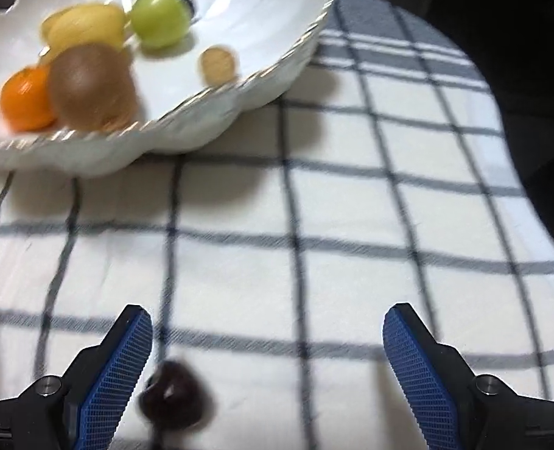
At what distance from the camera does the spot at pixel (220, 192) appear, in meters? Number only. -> 0.200
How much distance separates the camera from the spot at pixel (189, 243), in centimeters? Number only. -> 18.2
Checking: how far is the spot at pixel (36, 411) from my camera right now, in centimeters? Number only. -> 6.2
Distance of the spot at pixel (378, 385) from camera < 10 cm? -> No
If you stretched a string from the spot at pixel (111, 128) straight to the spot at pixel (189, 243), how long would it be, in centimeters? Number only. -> 8.0
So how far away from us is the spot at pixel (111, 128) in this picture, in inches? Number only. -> 7.5
